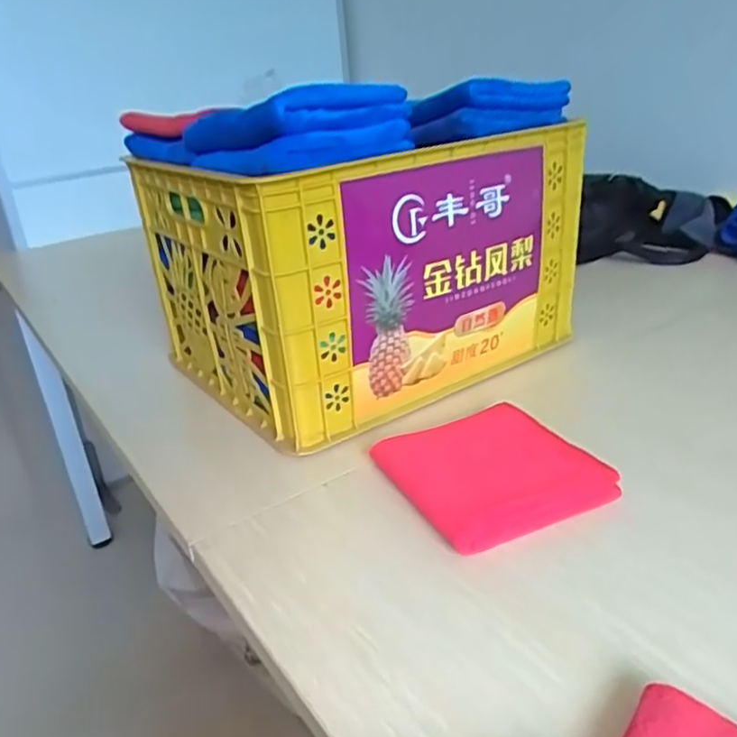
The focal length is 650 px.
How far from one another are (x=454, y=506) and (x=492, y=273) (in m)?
0.349

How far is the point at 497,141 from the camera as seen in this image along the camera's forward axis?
765mm

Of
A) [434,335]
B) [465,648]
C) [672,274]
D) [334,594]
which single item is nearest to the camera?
[465,648]

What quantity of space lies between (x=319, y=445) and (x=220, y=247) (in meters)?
0.246

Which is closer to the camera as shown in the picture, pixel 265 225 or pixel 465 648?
pixel 465 648

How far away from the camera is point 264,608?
1.659 ft

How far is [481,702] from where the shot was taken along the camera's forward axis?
1.332 feet

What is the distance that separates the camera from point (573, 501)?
22.60 inches

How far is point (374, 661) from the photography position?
0.442 metres

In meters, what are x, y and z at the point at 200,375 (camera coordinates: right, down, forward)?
(-0.239, 0.010, 0.922)

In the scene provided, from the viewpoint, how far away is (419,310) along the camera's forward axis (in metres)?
0.745

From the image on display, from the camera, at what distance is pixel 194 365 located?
0.930m

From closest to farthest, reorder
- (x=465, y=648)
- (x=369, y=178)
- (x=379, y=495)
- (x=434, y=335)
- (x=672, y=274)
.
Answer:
(x=465, y=648), (x=379, y=495), (x=369, y=178), (x=434, y=335), (x=672, y=274)

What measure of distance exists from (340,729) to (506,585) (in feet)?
0.546

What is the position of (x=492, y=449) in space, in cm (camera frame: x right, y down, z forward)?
(12.2, 8.0, 64.3)

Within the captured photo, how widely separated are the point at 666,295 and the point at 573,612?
2.739 ft

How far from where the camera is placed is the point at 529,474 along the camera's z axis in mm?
595

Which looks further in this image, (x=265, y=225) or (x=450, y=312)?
(x=450, y=312)

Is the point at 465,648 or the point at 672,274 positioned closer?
the point at 465,648

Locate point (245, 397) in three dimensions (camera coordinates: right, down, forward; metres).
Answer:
(-0.147, 0.034, 0.778)

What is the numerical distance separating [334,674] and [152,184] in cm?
66.3

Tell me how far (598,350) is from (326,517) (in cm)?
48.3

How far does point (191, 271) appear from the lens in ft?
2.728
